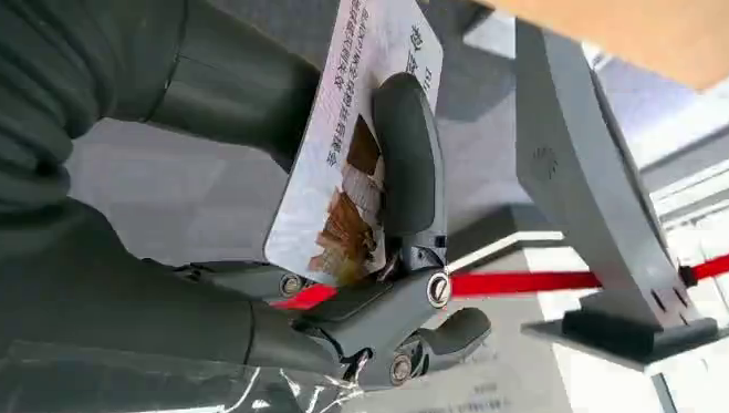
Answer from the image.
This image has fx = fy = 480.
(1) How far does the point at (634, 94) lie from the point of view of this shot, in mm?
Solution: Around 1994 mm.
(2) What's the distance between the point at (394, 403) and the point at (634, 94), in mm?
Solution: Around 2965 mm.
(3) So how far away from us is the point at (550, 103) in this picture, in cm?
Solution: Around 118.2 cm.
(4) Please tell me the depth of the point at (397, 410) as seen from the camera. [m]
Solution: Around 3.841 m.
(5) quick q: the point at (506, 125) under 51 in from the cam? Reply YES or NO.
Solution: NO.
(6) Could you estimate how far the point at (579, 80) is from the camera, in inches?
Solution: Around 49.8 in.
